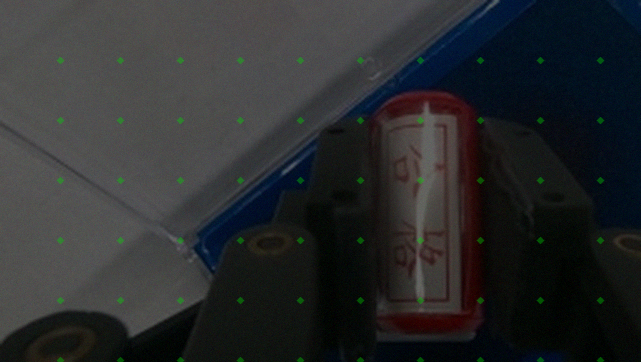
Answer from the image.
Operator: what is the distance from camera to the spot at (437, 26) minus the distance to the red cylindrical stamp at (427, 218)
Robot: 5.9 cm.
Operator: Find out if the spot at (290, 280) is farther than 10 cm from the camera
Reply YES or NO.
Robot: NO.
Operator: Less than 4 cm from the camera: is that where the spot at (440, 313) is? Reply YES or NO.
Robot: NO.
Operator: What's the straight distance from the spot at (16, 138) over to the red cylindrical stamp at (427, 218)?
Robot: 14.0 cm.
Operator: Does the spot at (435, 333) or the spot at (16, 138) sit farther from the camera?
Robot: The spot at (16, 138).
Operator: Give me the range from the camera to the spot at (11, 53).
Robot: 18.8 cm.
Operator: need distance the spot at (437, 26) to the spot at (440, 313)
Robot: 9.5 cm.
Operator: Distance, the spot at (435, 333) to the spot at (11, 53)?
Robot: 16.4 cm.
